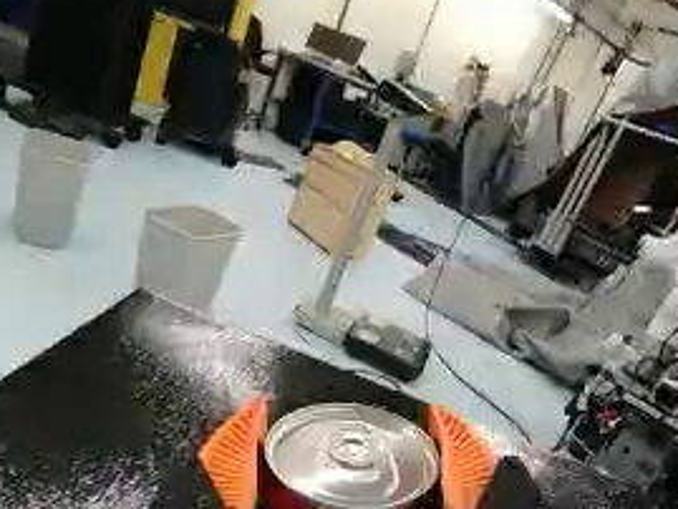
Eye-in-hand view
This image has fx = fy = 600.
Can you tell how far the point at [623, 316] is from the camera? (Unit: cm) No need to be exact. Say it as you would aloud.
two hundred ninety-three centimetres

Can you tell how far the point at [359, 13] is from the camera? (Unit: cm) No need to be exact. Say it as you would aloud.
seven hundred sixty-three centimetres

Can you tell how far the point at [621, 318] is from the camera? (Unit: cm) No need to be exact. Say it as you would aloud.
two hundred ninety-four centimetres

